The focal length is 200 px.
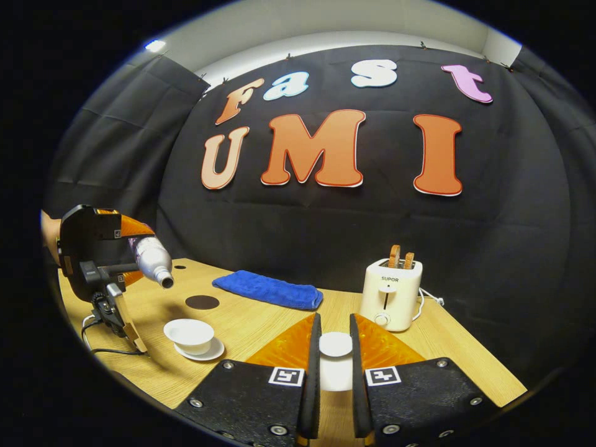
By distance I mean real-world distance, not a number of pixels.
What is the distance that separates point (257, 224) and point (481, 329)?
0.92 m

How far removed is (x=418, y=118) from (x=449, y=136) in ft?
0.37

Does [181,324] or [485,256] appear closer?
[181,324]

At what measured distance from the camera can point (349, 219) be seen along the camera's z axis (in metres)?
0.58

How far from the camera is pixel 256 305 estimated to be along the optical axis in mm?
496

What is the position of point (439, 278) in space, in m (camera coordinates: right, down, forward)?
(0.415, 0.189, 0.460)

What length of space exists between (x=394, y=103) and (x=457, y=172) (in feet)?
1.07

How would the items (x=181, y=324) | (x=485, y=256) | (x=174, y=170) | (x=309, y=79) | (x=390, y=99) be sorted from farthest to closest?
(x=174, y=170)
(x=309, y=79)
(x=390, y=99)
(x=485, y=256)
(x=181, y=324)

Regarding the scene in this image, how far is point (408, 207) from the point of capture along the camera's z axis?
1.600 ft

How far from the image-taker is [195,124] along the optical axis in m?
0.95

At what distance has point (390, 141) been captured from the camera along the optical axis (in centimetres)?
49.2

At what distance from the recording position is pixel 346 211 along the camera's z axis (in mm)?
578

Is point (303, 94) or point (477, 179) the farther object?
point (303, 94)

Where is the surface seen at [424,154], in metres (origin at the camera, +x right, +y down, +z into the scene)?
(0.346, -0.227, 0.444)

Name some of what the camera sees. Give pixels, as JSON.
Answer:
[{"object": "lid", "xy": [336, 343]}]

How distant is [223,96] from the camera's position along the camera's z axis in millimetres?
879

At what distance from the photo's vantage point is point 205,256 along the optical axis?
0.86 m

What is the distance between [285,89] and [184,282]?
0.94 meters
